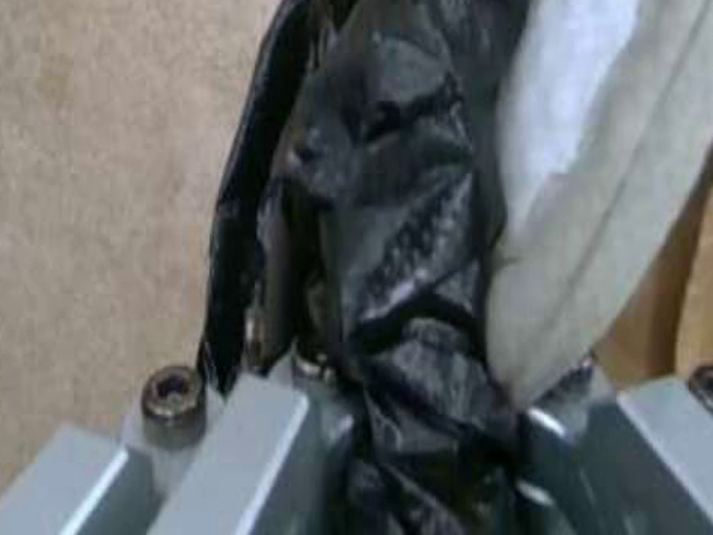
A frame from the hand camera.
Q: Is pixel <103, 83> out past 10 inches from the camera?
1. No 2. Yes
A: 2. Yes
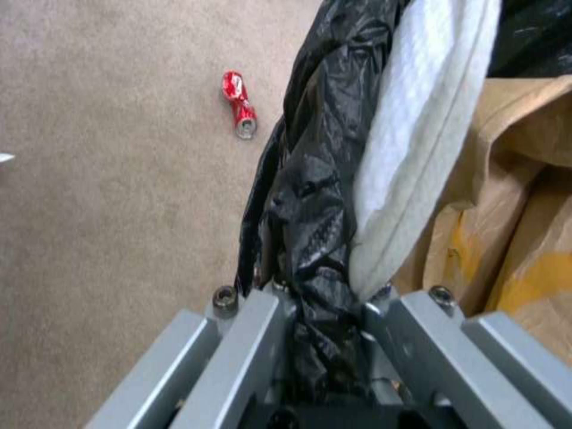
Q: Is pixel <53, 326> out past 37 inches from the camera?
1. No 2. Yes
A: 1. No
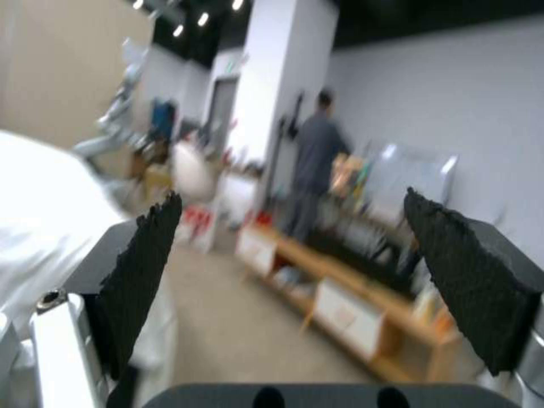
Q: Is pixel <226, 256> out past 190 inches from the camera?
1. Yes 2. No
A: 2. No
